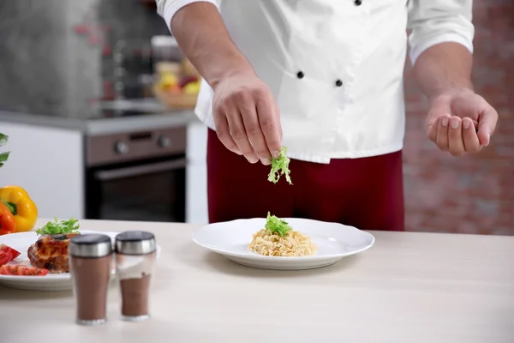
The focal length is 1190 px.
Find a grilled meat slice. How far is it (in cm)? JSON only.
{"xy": [50, 252], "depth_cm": 167.3}
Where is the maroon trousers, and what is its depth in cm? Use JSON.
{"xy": [308, 189], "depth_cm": 216.9}
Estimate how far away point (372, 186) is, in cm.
221.1
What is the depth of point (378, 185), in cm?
221.9
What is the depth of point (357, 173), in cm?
219.7
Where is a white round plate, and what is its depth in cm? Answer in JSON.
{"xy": [315, 230], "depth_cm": 202.0}
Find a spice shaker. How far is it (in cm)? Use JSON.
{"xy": [134, 272], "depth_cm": 149.7}
